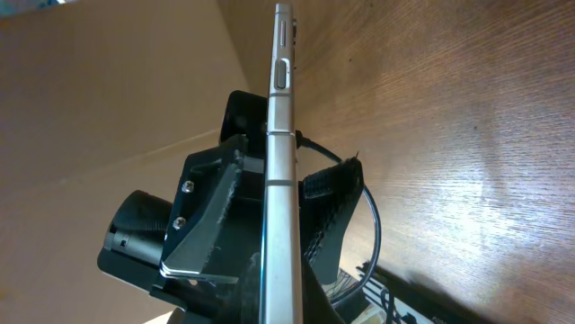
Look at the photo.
- So how far away from us is the spot at pixel (23,44) in this picture?
A. 1027 millimetres
B. 692 millimetres
C. 467 millimetres
D. 1522 millimetres
- B
- What's the camera's distance to the spot at pixel (414,29)?
A. 142 millimetres
B. 383 millimetres
C. 87 millimetres
D. 233 millimetres
- D
- Depth-wise, how much farther is the spot at pixel (15,19) than the spot at pixel (397,24)?
A. 1408 millimetres
B. 955 millimetres
C. 440 millimetres
D. 648 millimetres
- C
- If I drew a straight line from the spot at pixel (439,96) to the spot at pixel (414,29), how long would it be?
A. 58 millimetres
B. 28 millimetres
- A
- How far into the scene is the spot at pixel (425,259), counting from the camera?
A. 208 millimetres
B. 331 millimetres
C. 130 millimetres
- B
- In the actual world, the spot at pixel (15,19) is how far from the spot at pixel (397,24)?
A. 611 millimetres
B. 884 millimetres
- B
- Quick one: depth of the spot at pixel (453,74)?
A. 217 millimetres
B. 146 millimetres
- A
